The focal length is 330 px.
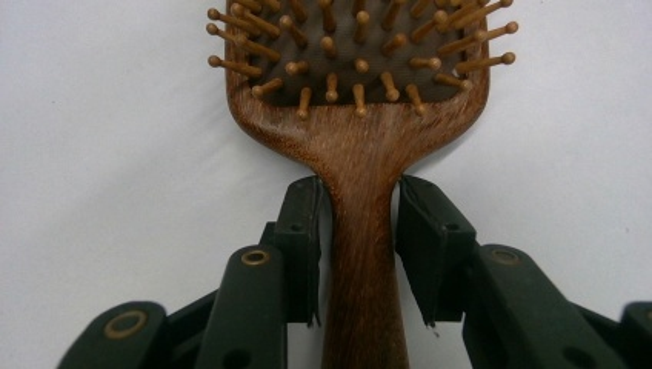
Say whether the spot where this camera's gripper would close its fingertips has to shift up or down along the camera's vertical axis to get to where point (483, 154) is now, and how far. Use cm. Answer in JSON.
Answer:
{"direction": "up", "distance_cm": 1.8}

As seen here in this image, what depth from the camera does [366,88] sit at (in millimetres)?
87

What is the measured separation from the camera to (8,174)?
0.117 meters

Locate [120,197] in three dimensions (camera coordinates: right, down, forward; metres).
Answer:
(-0.071, 0.004, 0.115)

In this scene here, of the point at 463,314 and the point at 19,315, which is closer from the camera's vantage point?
the point at 463,314

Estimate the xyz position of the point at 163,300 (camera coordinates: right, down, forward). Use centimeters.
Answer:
(-5.4, 3.8, 11.0)

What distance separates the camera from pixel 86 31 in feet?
0.410

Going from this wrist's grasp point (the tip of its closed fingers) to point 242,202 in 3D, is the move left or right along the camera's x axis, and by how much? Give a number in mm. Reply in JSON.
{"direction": "left", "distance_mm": 38}

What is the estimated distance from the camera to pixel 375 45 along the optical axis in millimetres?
85

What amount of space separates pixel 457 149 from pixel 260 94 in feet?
0.226

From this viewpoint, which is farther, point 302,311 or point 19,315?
point 19,315

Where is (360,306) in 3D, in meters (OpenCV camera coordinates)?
(0.008, 0.030, 0.081)

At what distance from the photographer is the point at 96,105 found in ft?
0.395

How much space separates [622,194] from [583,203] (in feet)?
0.043

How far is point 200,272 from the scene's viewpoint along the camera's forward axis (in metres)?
0.111

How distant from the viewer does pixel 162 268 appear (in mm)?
111

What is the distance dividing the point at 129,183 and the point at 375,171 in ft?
0.283

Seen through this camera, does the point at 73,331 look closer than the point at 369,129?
No

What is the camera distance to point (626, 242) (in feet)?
0.353

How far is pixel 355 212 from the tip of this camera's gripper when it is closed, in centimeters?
2.8

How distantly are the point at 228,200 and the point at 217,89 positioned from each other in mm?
40

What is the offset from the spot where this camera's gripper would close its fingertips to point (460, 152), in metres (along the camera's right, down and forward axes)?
(0.036, -0.018, 0.000)

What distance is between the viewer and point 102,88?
0.121m

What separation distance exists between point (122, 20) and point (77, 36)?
1.8cm

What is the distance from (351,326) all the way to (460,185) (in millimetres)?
61
